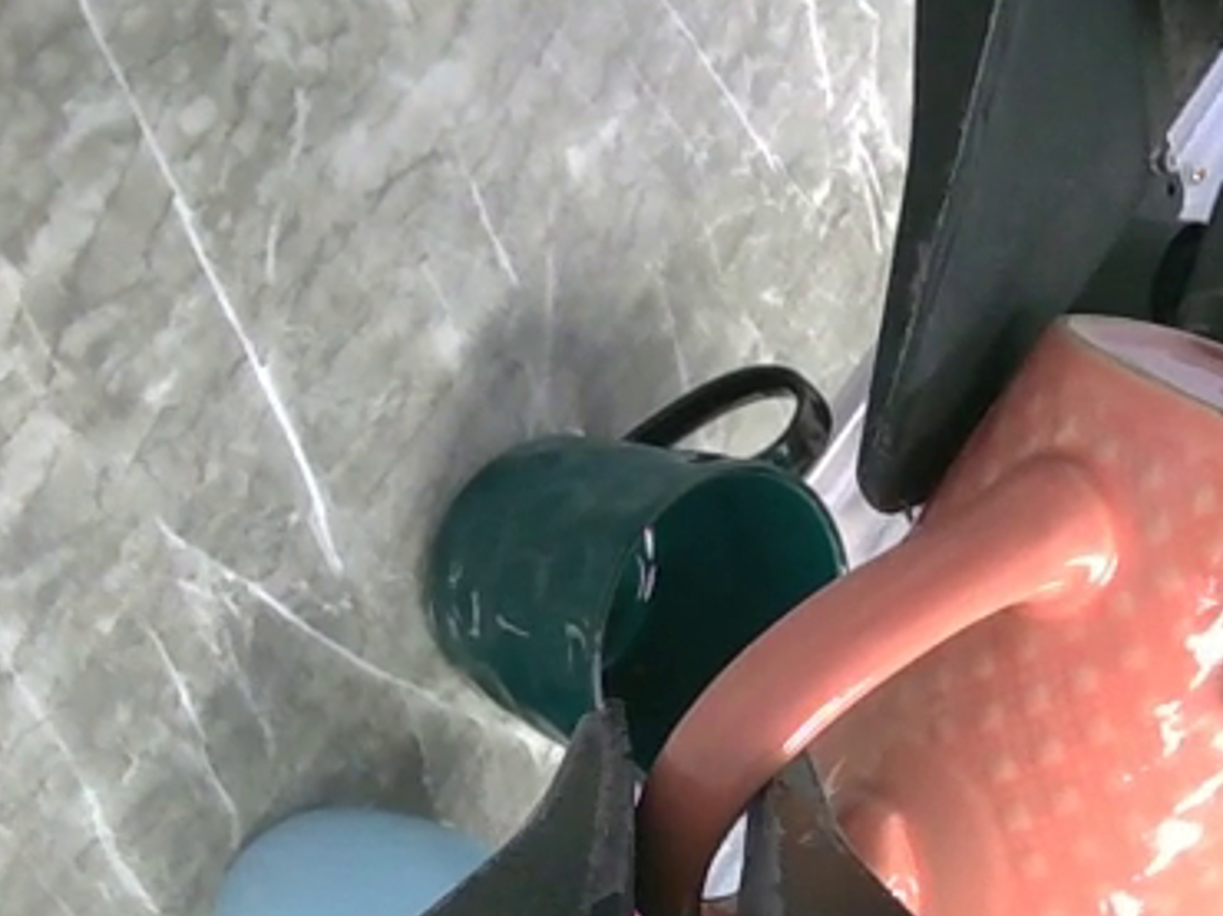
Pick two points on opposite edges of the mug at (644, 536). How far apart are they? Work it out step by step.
Real size ≈ 12.1 cm
Opposite edges: (489, 692), (802, 379)
Size in pixels = sqrt((802 - 489)^2 + (692 - 379)^2) = 443 px
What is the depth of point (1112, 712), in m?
0.133
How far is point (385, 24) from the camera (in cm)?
32.2
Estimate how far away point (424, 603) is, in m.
0.364
